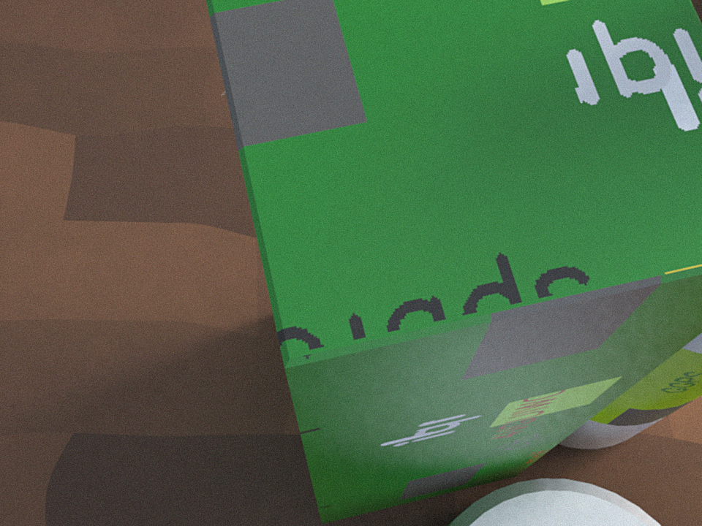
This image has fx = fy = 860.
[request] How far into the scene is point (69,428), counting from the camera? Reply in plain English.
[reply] From the viewpoint of this photo, point (69,428) is 11.5 inches away.
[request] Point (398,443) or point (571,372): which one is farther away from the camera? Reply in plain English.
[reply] Between point (398,443) and point (571,372), the object deeper in the scene is point (398,443).
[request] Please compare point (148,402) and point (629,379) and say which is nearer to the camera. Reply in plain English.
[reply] Of point (148,402) and point (629,379), the one in front from the camera's view is point (629,379).
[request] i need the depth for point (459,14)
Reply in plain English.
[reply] Seen from the camera, point (459,14) lies at a depth of 4.7 inches.
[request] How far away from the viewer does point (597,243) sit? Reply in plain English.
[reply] The z-distance from the camera to point (597,243) is 4.2 inches.
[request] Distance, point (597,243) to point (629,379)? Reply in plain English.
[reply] A straight line from point (597,243) to point (629,379) would be 2.6 inches long.
